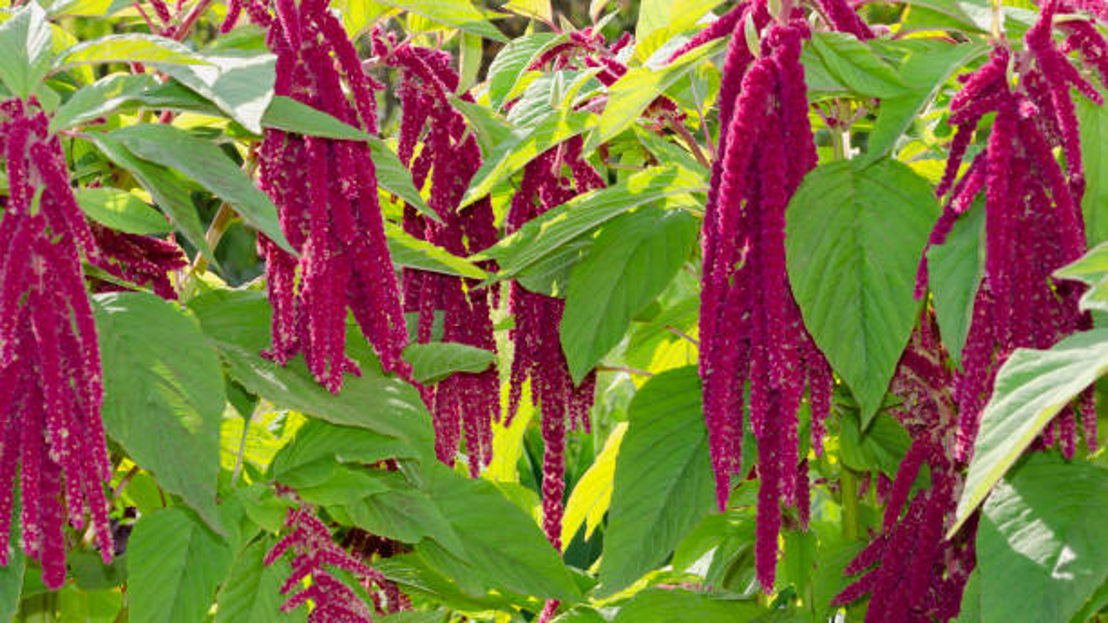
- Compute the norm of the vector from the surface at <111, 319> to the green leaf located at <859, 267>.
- Around 453 millimetres.
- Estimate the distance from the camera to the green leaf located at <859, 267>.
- 1123 millimetres or so.
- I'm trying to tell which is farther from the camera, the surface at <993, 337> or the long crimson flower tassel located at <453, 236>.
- The more distant is the long crimson flower tassel located at <453, 236>.
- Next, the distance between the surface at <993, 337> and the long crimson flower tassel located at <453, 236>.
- They're about 430 millimetres apart.
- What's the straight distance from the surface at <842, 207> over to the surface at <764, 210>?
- I'd say 101 millimetres.
